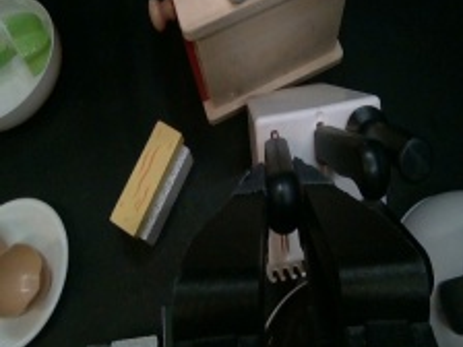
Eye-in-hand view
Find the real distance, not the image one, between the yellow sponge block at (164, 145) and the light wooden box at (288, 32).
About 5.1 inches.
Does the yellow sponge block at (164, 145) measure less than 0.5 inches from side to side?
No.
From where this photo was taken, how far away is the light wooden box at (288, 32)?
About 10.9 inches.
